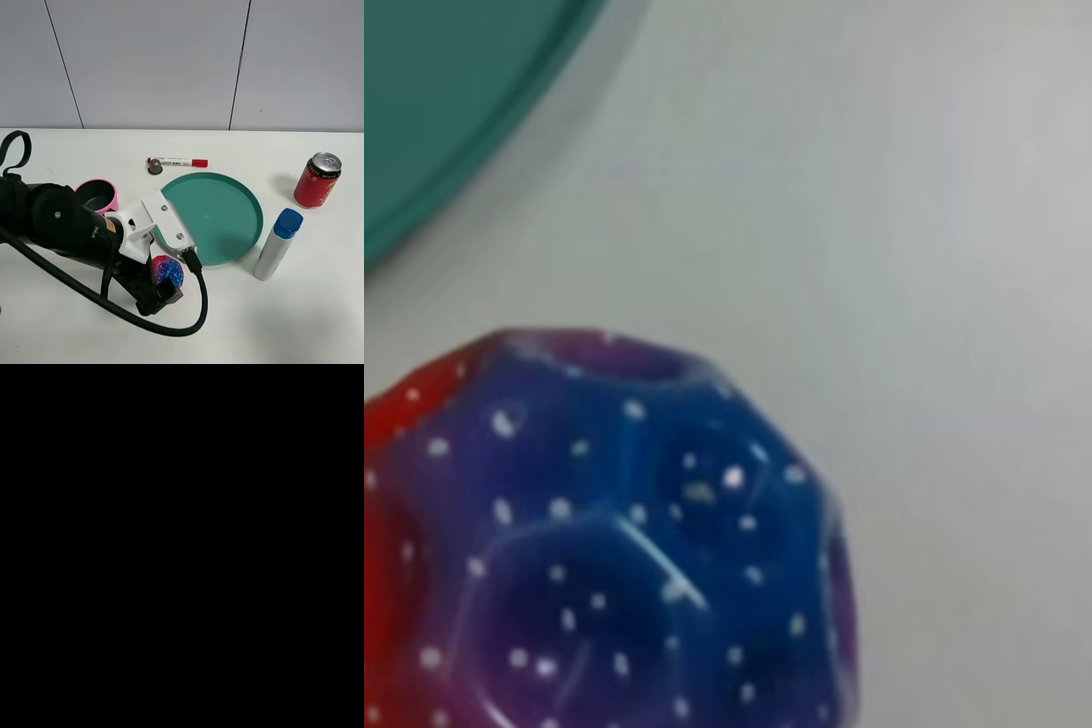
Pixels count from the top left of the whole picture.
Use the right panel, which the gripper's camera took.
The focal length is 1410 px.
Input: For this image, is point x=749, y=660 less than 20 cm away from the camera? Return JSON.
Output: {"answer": true}
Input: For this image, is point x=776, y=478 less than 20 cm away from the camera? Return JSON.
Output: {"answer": true}
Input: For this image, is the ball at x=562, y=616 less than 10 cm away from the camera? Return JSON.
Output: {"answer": false}
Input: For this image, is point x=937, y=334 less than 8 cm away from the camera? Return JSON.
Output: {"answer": false}
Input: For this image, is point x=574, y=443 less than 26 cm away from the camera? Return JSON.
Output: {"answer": true}
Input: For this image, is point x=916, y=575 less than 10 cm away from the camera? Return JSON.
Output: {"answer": false}
